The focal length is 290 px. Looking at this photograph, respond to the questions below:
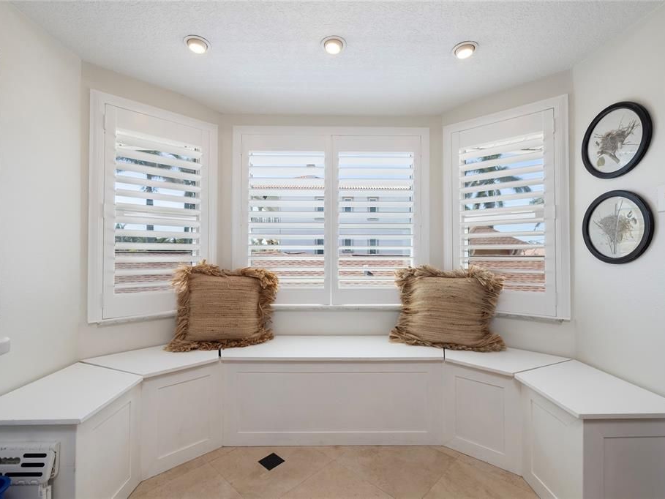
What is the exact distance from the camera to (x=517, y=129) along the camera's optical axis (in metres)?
2.01

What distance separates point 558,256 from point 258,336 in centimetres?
207

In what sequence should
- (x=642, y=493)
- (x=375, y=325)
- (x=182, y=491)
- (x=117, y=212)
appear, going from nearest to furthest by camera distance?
(x=642, y=493), (x=182, y=491), (x=117, y=212), (x=375, y=325)

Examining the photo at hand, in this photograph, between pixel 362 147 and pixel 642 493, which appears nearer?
pixel 642 493

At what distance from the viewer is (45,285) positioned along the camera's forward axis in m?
1.60

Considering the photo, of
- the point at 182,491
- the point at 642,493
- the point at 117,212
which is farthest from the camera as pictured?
the point at 117,212

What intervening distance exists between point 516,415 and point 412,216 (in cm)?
144

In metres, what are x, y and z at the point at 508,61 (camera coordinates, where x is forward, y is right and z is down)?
(1.76, 1.06, -1.13)

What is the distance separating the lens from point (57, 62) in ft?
5.49

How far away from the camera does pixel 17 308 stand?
1.47 m

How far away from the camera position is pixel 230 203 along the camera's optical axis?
237 centimetres

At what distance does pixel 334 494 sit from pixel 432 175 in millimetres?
2203

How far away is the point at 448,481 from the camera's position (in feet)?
5.18

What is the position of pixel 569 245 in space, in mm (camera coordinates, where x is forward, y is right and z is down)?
(1854, 1512, -25)

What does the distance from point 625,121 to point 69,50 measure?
3.12 m

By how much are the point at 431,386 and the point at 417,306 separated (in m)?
0.53

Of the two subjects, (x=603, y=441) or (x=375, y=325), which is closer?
(x=603, y=441)

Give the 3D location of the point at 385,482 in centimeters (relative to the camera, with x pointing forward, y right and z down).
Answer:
(158, 28, 125)

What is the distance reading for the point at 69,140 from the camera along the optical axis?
1.74m

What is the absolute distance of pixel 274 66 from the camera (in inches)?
71.4

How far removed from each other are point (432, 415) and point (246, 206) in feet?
6.51

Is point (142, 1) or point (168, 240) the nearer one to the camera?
point (142, 1)

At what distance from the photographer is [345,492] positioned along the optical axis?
4.99ft
